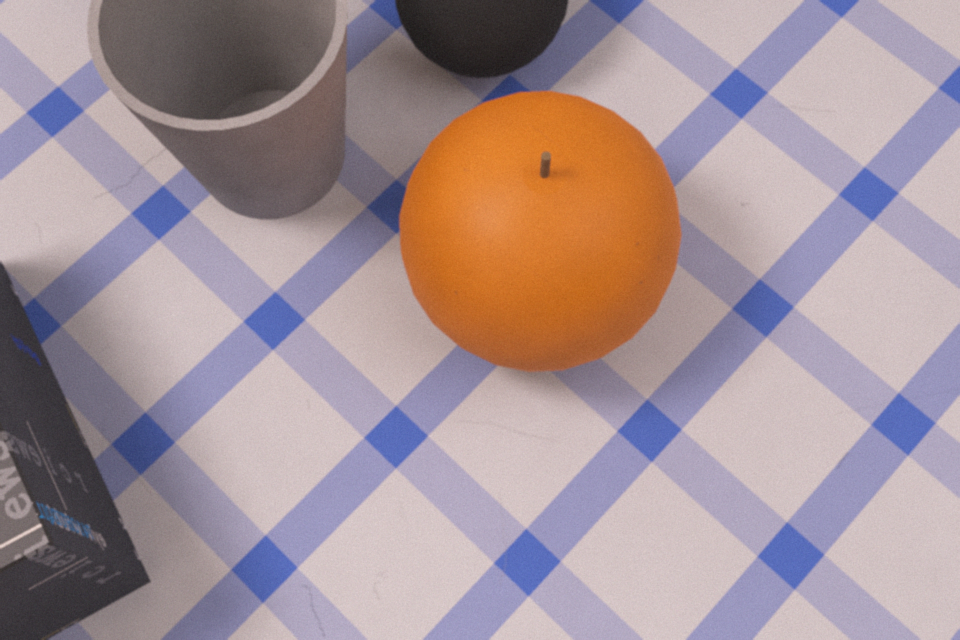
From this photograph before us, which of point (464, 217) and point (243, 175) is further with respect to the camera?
point (243, 175)

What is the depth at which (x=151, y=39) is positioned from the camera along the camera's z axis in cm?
33.2

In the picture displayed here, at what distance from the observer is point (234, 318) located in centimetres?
35.8

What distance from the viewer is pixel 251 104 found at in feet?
1.244

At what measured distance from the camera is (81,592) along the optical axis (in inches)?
11.92

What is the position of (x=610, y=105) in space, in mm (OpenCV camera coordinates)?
(44, -72, 382)

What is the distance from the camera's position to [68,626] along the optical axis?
0.325 m

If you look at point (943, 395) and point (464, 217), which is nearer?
point (464, 217)

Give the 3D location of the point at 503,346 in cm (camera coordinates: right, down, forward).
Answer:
(0.6, 0.7, 30.6)

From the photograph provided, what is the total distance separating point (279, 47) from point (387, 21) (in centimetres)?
4.9

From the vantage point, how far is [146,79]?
1.087 ft

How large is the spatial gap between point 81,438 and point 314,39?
0.460 feet

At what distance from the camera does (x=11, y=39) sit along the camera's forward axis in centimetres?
39.4

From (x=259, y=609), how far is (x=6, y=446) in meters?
0.096

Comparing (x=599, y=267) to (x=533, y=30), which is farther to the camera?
(x=533, y=30)

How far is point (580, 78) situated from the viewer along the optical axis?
15.18 inches

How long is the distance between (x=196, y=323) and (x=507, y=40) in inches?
5.18
